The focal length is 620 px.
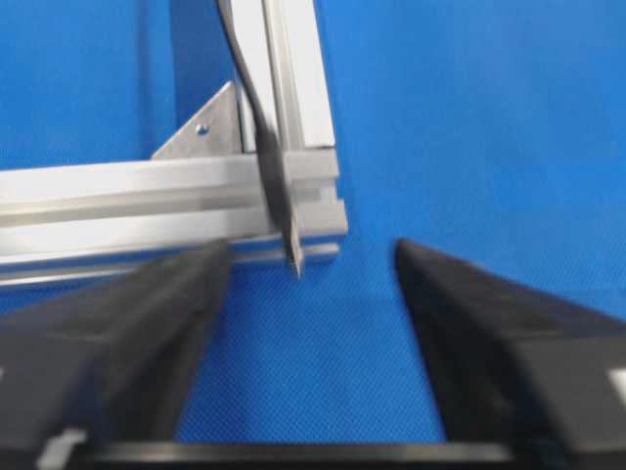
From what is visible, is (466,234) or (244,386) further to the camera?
(466,234)

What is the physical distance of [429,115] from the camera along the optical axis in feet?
0.820

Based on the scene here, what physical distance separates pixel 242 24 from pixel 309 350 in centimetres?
11.8

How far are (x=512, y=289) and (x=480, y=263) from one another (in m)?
0.122

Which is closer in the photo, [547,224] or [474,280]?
[474,280]

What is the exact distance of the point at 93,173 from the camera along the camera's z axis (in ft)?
0.649

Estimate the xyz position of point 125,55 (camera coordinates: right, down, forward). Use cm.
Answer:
(-6.9, -6.9, 24.3)

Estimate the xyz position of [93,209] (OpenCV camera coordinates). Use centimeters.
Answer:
(-6.7, -0.7, 20.0)

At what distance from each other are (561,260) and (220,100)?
0.139m

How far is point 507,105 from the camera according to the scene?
0.840 feet

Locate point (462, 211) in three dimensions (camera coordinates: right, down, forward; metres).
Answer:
(0.061, -0.008, 0.235)

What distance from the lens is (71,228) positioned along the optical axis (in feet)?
0.632

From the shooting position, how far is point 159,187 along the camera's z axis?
20.0 centimetres

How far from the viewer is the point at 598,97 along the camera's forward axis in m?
0.263

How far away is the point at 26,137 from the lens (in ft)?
0.740

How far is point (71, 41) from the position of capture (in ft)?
0.797

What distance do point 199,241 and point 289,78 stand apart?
2.68 inches

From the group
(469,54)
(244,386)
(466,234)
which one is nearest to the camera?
(244,386)

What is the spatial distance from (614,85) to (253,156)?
166mm

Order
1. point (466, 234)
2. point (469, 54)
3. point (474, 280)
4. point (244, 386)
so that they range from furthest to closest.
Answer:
point (469, 54) > point (466, 234) > point (244, 386) > point (474, 280)

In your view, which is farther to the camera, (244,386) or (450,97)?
(450,97)

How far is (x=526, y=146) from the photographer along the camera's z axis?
25.0cm

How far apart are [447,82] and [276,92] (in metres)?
0.080
